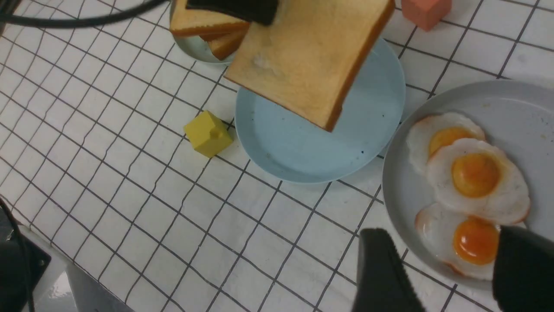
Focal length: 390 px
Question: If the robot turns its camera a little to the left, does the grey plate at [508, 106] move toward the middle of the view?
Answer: no

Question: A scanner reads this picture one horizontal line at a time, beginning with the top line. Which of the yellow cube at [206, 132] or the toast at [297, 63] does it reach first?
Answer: the toast

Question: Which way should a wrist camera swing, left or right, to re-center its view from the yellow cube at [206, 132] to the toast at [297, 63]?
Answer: right

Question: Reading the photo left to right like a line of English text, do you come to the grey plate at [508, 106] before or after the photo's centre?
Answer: after

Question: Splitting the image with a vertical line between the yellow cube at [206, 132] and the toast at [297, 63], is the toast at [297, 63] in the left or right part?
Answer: right

